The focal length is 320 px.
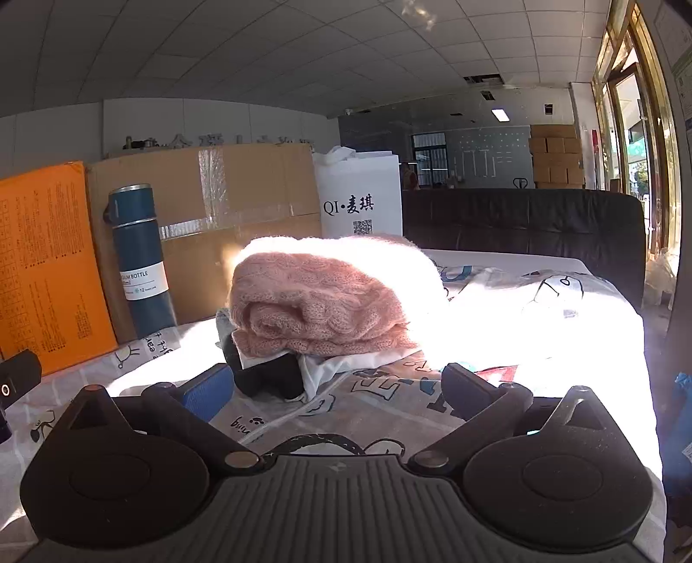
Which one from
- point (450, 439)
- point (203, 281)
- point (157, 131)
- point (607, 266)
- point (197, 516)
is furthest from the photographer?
point (157, 131)

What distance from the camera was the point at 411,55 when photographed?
2946 mm

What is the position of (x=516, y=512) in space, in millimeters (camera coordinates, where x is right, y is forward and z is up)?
(30, 38, -37)

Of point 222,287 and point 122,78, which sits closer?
point 222,287

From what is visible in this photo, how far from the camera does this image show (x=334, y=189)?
67.1 cm

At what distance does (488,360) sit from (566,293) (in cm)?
14.5

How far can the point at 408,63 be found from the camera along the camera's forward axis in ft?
10.406

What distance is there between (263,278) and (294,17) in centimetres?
295.1

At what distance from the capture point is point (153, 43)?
189.2 cm

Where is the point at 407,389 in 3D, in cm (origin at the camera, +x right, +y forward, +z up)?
(5.4, 23.0, -7.5)

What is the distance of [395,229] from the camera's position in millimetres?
731

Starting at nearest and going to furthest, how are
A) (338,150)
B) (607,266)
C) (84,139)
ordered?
(338,150) < (607,266) < (84,139)

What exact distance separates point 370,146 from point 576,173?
398.5 cm

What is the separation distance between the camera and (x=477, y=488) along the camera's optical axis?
0.150 feet

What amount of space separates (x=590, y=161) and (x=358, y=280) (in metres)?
4.728

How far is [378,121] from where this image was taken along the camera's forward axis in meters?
5.520

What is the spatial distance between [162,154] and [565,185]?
148.06 inches

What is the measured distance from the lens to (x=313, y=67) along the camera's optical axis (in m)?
3.212

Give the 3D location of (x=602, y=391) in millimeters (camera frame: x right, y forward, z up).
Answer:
(213, 182, -82)

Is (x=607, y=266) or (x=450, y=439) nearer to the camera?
(x=450, y=439)

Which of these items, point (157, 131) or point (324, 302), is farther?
point (157, 131)

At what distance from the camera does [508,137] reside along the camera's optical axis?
187.38 inches

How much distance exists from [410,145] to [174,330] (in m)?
6.134
